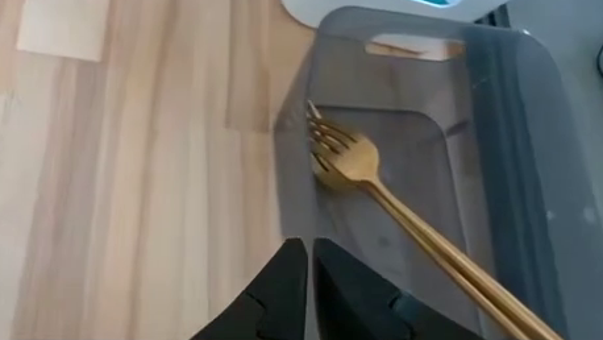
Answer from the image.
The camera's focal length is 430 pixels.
Let me know whether the grey bin at (487,153) is farther from the camera than 50 cm. True or false?
False.
which one is more distant the spot at (545,224) or the spot at (329,252)
Reply in plain English.
Between the spot at (329,252) and the spot at (545,224), the one that lies farther from the camera is the spot at (545,224).
How much distance separates the camera from the spot at (579,73)? Reply in plain English.
The picture puts the spot at (579,73) at a depth of 165.0 cm.
Estimate, in the real 3D scene, the distance from the spot at (579,73) to the spot at (339,87). Reply in plain English.
Between the spot at (579,73) and the spot at (339,87), the distance is 172.8 cm.
Nearer to camera: the spot at (236,46), or the spot at (121,186)? Reply in plain English.
Depth-wise, of the spot at (236,46) and the spot at (121,186), the nearer is the spot at (121,186).
